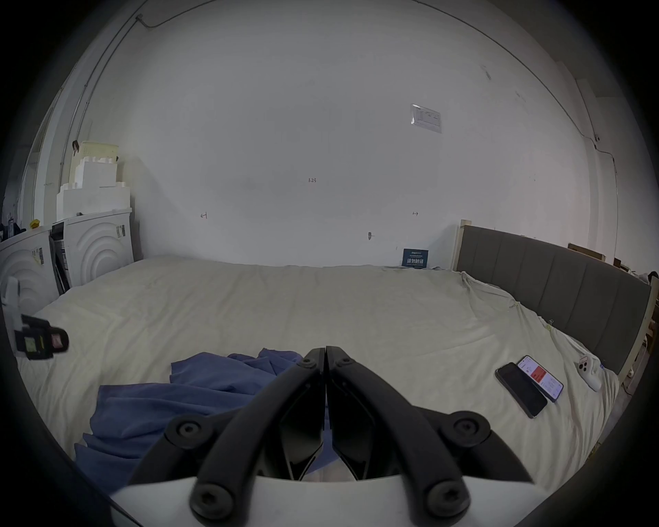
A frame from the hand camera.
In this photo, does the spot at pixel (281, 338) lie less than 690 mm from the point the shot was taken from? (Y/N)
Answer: Y
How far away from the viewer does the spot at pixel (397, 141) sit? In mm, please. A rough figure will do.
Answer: 945 mm
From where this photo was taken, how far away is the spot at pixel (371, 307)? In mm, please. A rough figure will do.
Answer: 597 mm
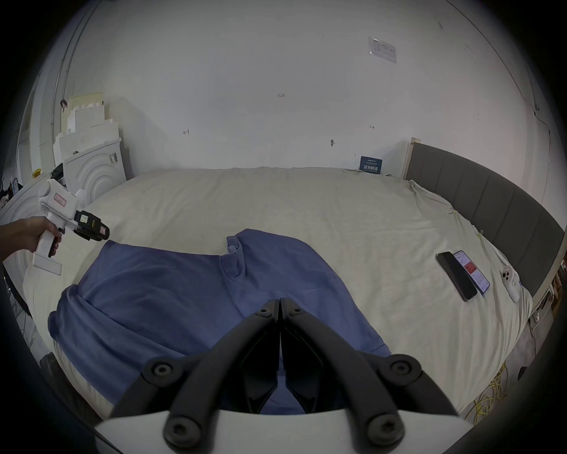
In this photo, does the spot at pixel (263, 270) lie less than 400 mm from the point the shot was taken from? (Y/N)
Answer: Y
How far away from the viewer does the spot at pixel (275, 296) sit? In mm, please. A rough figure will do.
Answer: 251 mm
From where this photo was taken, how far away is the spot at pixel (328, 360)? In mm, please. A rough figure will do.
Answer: 48 mm
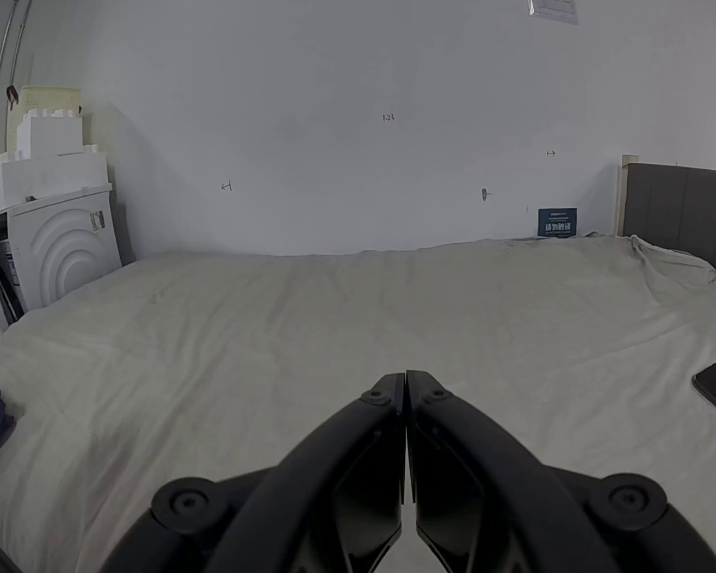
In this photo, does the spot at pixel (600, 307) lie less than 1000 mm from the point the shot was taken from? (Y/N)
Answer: Y
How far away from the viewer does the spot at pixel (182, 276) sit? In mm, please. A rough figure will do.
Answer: 915 mm
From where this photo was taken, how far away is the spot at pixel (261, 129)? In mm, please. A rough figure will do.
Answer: 1018 mm
